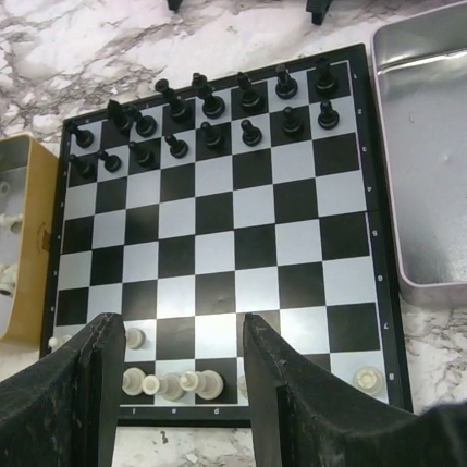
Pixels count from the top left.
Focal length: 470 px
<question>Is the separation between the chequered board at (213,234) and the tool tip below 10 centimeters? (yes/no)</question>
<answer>No</answer>
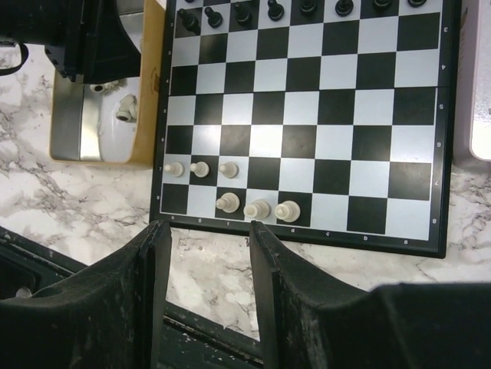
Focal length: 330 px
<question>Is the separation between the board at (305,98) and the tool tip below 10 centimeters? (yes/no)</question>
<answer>No</answer>
